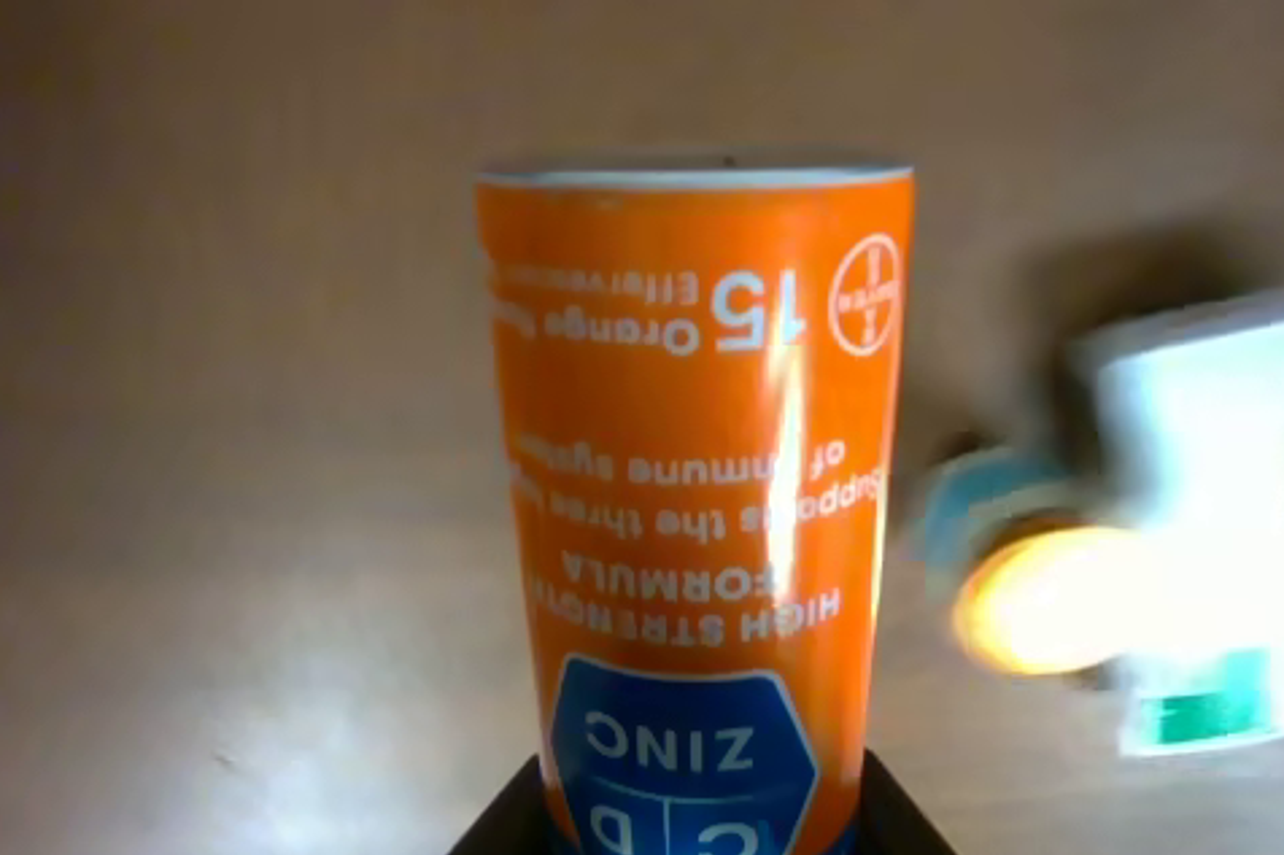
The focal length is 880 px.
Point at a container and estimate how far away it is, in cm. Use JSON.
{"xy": [699, 271], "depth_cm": 5.4}
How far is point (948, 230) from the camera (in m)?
0.221
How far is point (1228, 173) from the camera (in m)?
0.218
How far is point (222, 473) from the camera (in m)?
0.239
